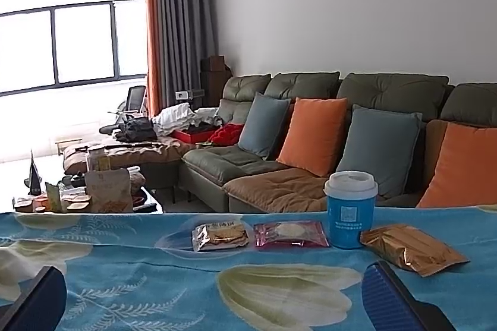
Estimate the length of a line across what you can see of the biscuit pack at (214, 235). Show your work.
Physical size ≈ 5.8 cm
Edges: (192, 238), (247, 233)
Size in pixels = √((247 − 192)² + (238 − 233)²) = 55 px
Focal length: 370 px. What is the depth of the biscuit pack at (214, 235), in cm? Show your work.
Depth = focal length × physical size / size in pixels = 370 × 5.8 / 55 = 39.0 cm
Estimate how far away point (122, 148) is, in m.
2.430
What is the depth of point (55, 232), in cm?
41.2
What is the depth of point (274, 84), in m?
2.314
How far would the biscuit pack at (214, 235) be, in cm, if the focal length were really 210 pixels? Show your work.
Depth = focal length × physical size / size in pixels = 210 × 5.8 / 55 = 22.1 cm
